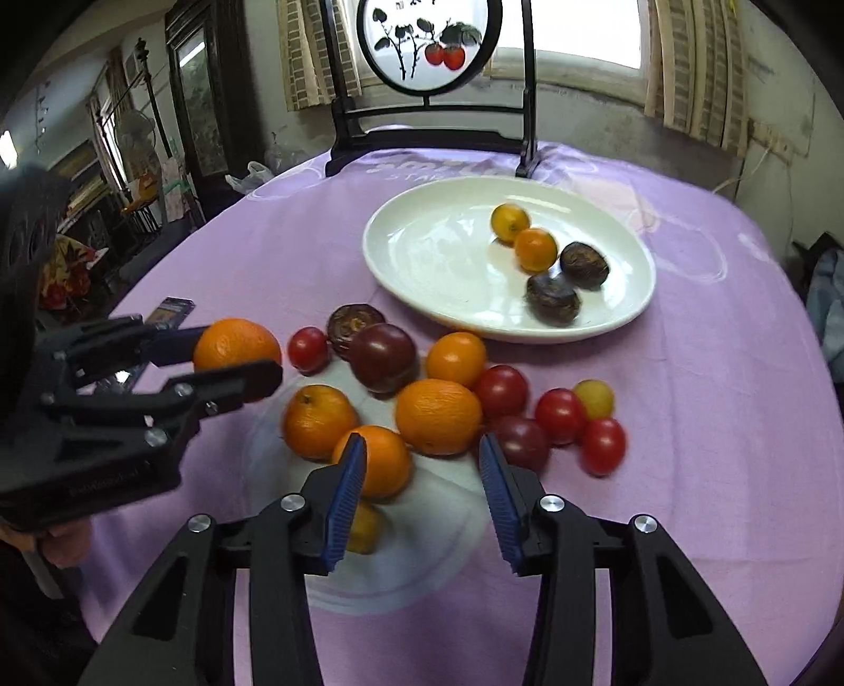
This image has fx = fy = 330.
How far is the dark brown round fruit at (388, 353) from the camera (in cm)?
19.2
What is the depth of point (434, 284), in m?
0.253
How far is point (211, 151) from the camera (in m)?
1.137
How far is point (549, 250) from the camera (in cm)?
23.2
